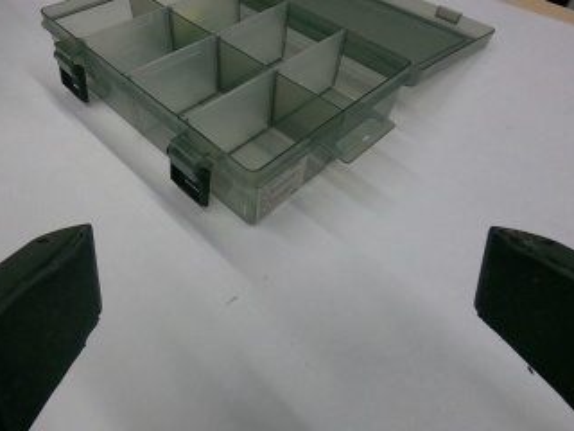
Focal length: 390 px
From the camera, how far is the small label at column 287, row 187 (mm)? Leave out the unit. 196
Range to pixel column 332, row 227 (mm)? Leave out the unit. 201
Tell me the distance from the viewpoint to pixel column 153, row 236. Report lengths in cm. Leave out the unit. 18.8
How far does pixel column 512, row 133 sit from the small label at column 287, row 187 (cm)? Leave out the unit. 15.9
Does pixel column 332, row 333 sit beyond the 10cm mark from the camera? yes
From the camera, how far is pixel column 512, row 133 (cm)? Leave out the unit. 25.8
